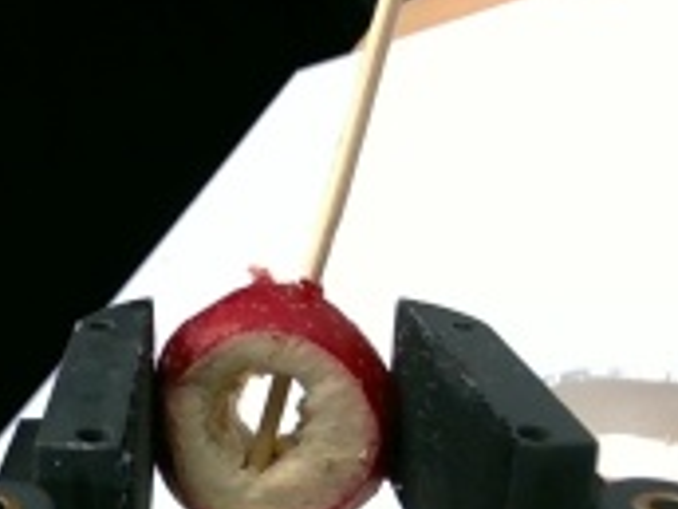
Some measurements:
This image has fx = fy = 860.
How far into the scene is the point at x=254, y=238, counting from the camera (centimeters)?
Approximately 45.9 centimeters.
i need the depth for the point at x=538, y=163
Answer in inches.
It's 13.7 inches away.
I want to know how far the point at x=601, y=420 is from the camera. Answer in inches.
8.9 inches from the camera.
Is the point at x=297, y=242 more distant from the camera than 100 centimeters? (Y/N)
N.
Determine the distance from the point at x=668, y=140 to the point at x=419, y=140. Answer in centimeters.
Looks like 13.8 centimeters.
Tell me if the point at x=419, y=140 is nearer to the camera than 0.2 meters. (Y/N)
N.
